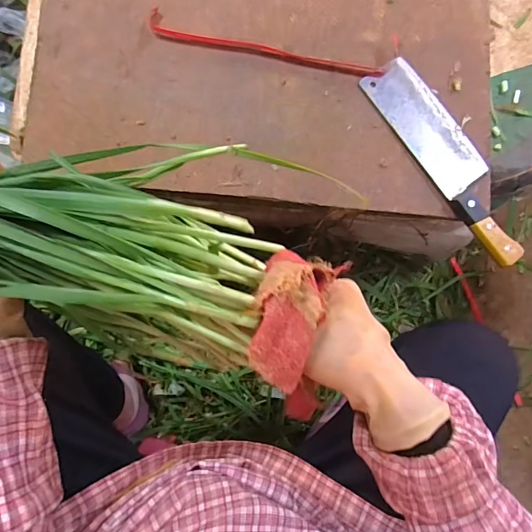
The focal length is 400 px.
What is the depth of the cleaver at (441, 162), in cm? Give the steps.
Edges: (382, 72), (522, 258)
Physical size ≈ 26.8 cm
Size in pixels = √((522 − 382)² + (258 − 72)²) = 233 px
Distance = focal length × physical size ÷ size in pixels = 400 × 26.8 ÷ 233 = 46.0 cm
